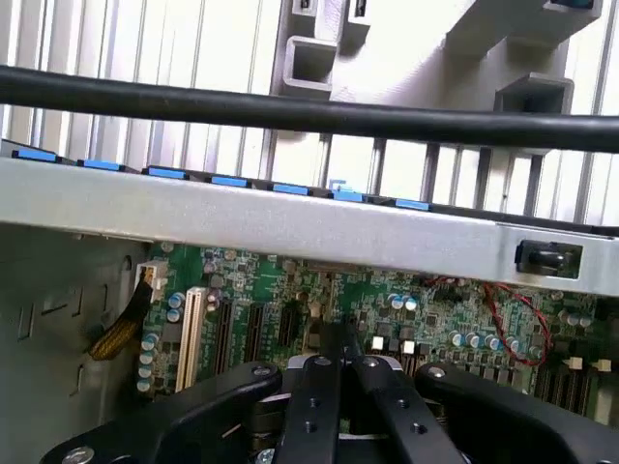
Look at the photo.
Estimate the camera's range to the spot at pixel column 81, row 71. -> The spot at pixel column 81, row 71 sits about 25.8 cm away.
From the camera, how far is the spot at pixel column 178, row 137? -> Around 26.5 cm.
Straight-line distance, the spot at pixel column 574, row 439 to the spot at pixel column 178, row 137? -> I get 26.3 cm.
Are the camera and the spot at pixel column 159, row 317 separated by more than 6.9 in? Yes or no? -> yes
